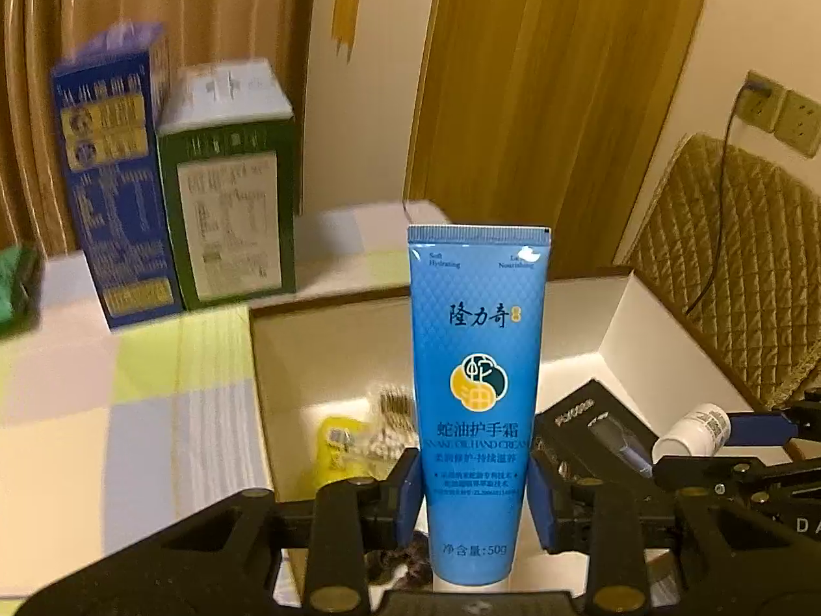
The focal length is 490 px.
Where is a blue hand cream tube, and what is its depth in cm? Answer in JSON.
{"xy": [479, 383], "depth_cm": 12.3}
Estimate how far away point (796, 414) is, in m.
0.211
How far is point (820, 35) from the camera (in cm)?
48.5
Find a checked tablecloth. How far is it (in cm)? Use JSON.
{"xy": [92, 396], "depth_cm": 34.1}
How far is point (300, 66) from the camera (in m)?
1.114
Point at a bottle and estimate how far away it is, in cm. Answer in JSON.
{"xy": [693, 438], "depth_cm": 21.4}
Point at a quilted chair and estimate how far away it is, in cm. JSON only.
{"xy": [755, 266], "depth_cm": 66.2}
